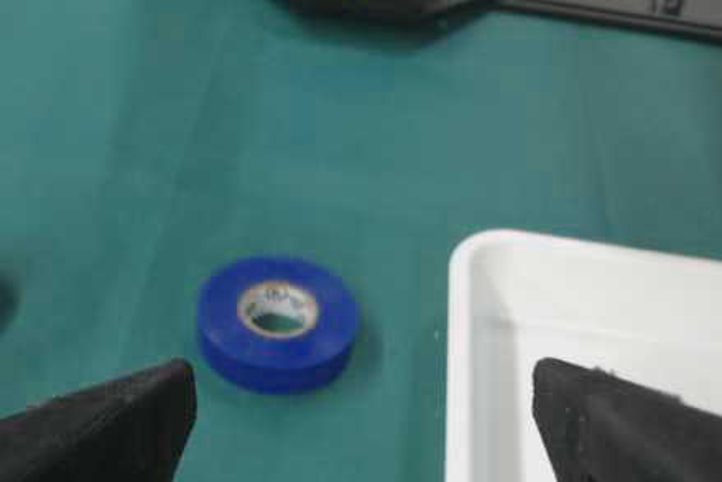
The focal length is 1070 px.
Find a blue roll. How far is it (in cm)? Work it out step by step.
Location: (275, 316)
Opposite edges: (198, 324), (357, 324)
Span in the image = 357 - 198 = 159 px
Actual span ~ 7.1 cm
Distance from the camera = focal length * actual span / span in the image = 1070 * 7.1 / 159 = 47.8 cm
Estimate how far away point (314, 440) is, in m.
0.454
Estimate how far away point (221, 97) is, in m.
0.618
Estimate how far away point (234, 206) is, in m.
0.553
